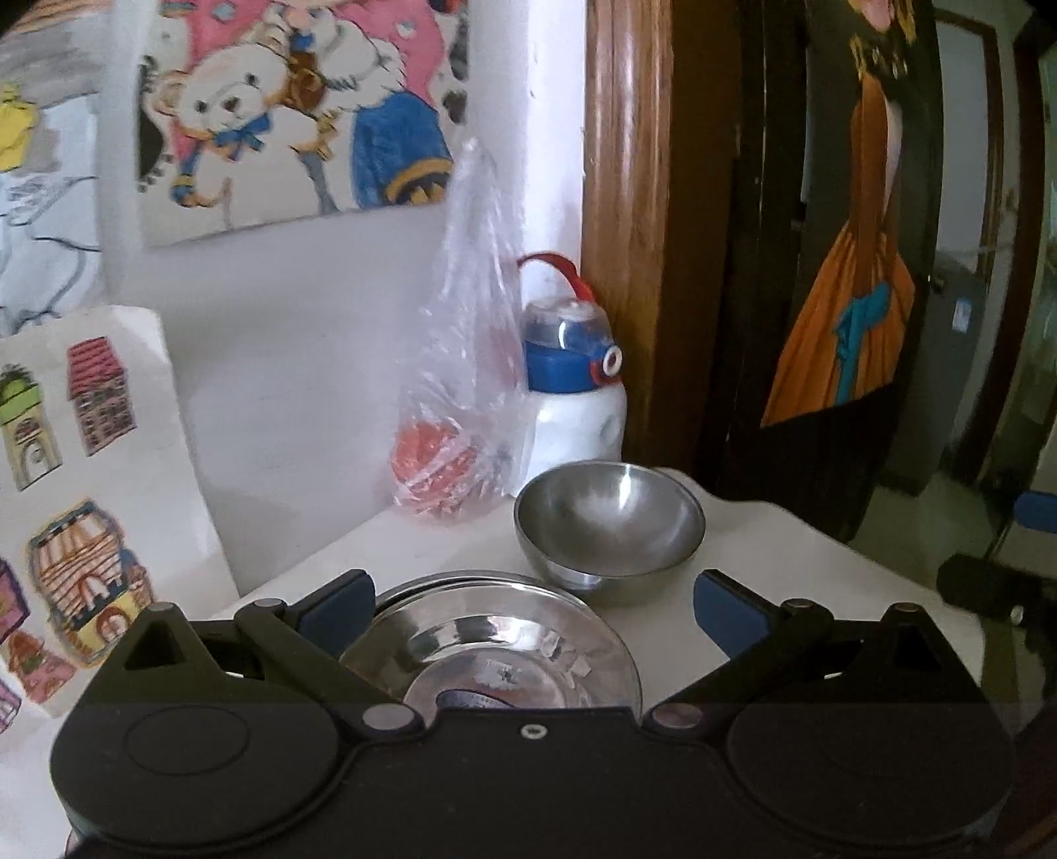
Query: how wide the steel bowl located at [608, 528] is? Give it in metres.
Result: 0.123 metres.
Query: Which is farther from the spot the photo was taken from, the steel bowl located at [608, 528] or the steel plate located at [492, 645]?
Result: The steel bowl.
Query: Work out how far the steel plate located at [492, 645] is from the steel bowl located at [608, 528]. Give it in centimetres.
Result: 12.4 centimetres.
